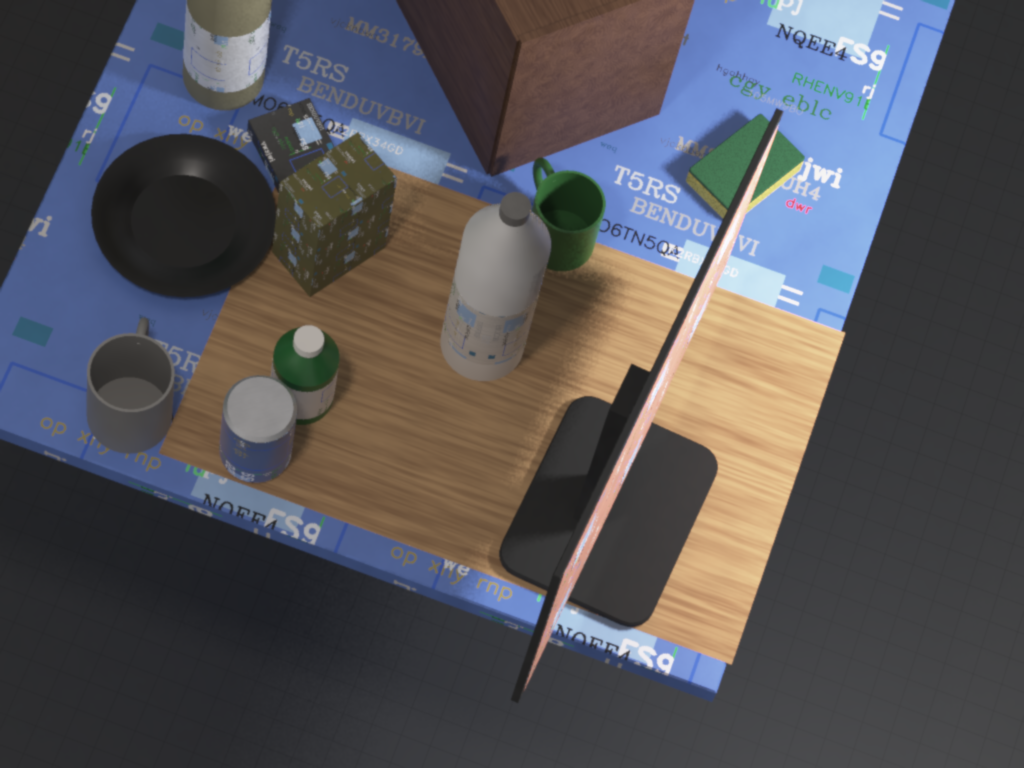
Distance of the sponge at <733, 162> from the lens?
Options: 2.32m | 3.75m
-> 3.75m
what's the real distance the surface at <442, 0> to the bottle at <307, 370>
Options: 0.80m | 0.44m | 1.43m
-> 0.44m
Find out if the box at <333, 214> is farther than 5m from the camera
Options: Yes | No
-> No
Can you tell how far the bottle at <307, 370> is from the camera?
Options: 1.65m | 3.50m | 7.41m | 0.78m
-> 3.50m
